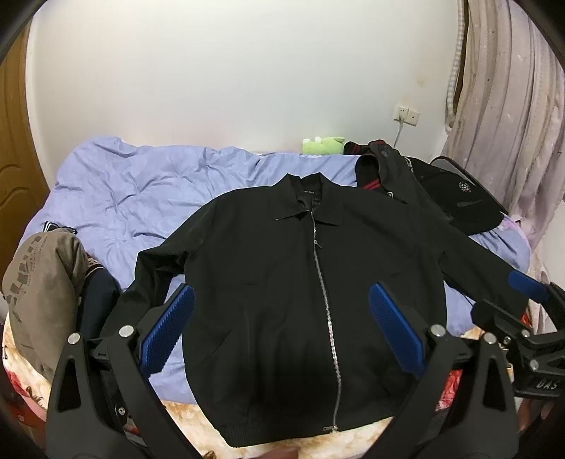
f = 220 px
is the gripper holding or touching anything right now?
it doesn't look like it's gripping anything, the jaws are open in front of the clothes.

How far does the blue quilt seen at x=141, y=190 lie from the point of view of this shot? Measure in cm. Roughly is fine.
56

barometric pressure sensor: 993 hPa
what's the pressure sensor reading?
993 hPa

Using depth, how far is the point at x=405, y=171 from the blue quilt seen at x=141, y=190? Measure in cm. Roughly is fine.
96

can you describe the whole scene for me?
a black zip-up jacket is spread out on a bed over a rumpled light blue cover, with more clothes piled on both sides. behind it there's a plain white wall with power outlets, and a pale curtain hangs on the right. black grippers with blue pads reach in from the bottom and right edges.

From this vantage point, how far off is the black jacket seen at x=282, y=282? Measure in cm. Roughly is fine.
39

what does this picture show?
a black zip-up jacket laid out on a bed with other clothes around it and robot grippers in the foreground.

